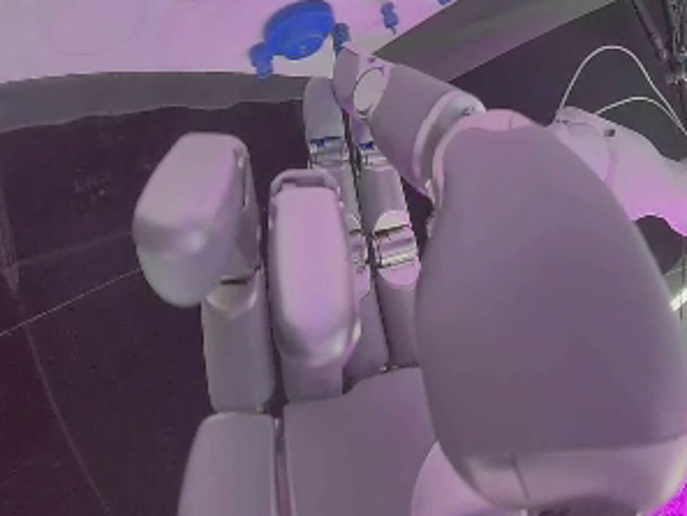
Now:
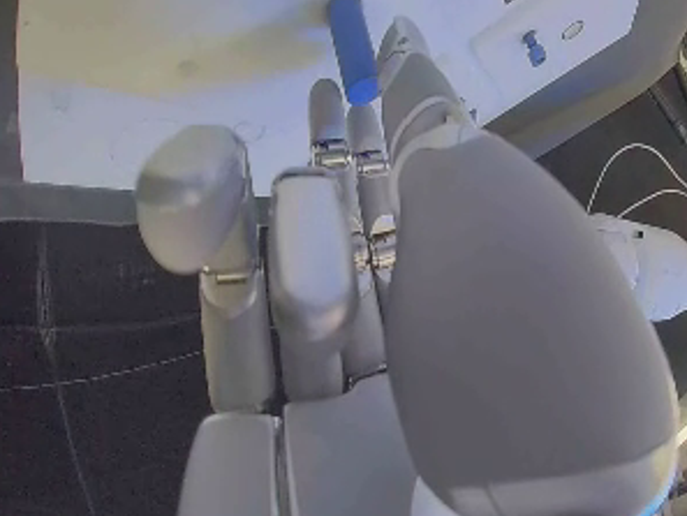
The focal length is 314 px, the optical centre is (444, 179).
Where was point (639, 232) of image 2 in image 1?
[611, 130]
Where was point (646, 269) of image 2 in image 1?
[616, 167]
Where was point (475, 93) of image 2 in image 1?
out of view
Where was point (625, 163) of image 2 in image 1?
[603, 62]
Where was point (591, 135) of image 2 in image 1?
[566, 31]
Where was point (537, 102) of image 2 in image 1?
out of view
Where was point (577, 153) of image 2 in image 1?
[550, 48]
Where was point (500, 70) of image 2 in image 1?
out of view
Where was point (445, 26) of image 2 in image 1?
out of view
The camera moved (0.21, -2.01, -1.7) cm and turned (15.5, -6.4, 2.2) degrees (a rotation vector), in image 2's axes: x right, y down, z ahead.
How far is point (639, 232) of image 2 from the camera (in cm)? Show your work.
In image 1: (611, 130)
Lens distortion: too large to triangulate
Depth ≈ 36.3 cm
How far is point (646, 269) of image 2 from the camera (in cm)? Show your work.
In image 1: (616, 167)
Lens distortion: too large to triangulate
Depth ≈ 34.3 cm
